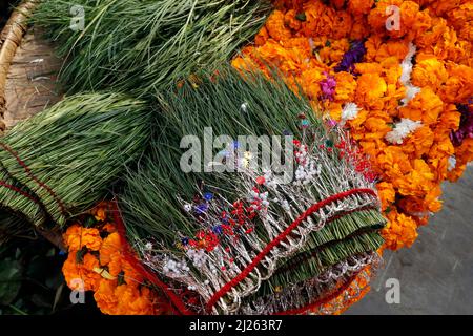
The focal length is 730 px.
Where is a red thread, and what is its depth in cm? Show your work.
Location: (279, 240)
Edge pixels: (207, 303), (365, 188)
Apparent span = sqrt((365 - 207)^2 + (303 - 188)^2) = 195 px
Real span ≈ 25.8 cm
Depth = focal length * real span / apparent span = 730 * 25.8 / 195 = 96.6 cm
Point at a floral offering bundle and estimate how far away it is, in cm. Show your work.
Location: (249, 202)
Edge pixels: (152, 147), (375, 265)
Apparent span = sqrt((375 - 152)^2 + (265 - 147)^2) = 252 px
Real span ≈ 35.0 cm
Depth = focal length * real span / apparent span = 730 * 35.0 / 252 = 101.4 cm
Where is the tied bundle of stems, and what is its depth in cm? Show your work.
Location: (232, 119)
Edge pixels: (157, 133), (373, 251)
Apparent span = sqrt((373 - 157)^2 + (251 - 133)^2) = 246 px
Real span ≈ 35.6 cm
Depth = focal length * real span / apparent span = 730 * 35.6 / 246 = 105.6 cm
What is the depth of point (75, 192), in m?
1.056
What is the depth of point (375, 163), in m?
1.124
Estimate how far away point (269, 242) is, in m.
0.975
